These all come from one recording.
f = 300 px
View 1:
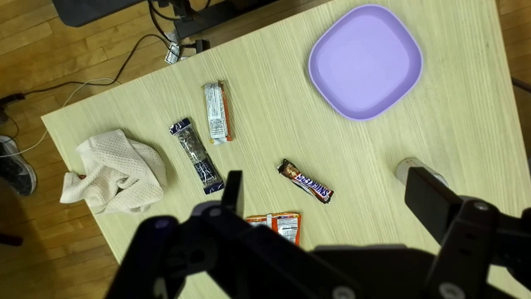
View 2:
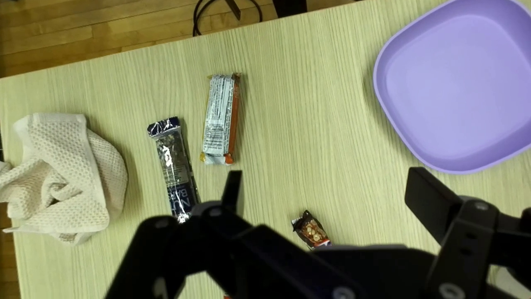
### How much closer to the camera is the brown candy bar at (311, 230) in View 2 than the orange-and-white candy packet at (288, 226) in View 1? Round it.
10 in.

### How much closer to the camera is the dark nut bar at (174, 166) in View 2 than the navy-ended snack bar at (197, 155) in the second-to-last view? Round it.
9 in.

